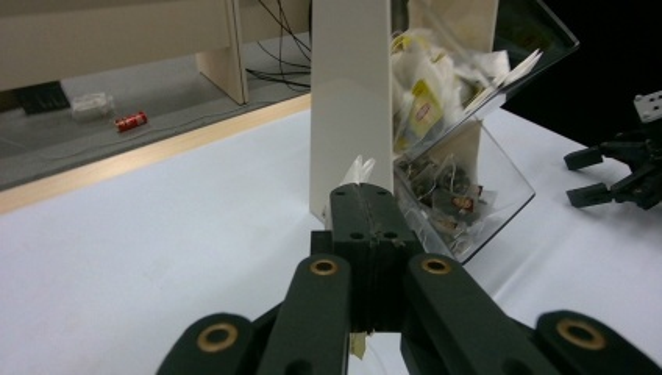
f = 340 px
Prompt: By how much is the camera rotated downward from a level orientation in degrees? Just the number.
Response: 42

